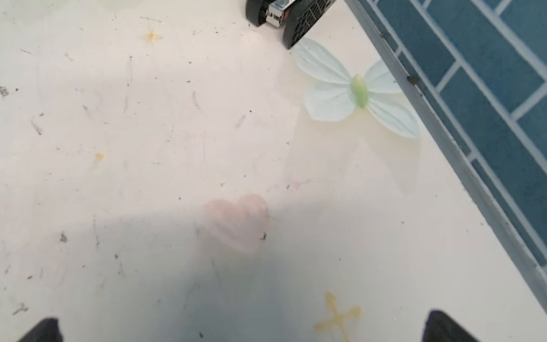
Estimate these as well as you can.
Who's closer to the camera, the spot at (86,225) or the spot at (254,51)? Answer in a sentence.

In the depth comparison of the spot at (86,225) and the spot at (254,51), the closer one is the spot at (86,225).

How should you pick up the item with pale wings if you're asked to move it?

I should grip it gently by its green middle so the thin, pale wings don't get bent or torn.

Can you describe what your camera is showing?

I'm looking down at a whitish surface covered in scuffs and dark specks, with a pale winged shape, a faint pink heart and a yellow cross on it. A device with black wheels or treads is partly visible at the top, and a blue brick-like pattern runs down the right beyond a grey edge. Two blurry dark tips, probably my gripper's, show at the bottom.

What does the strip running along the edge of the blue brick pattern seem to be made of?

The grey strip looks like metal, though it could be grey plastic.

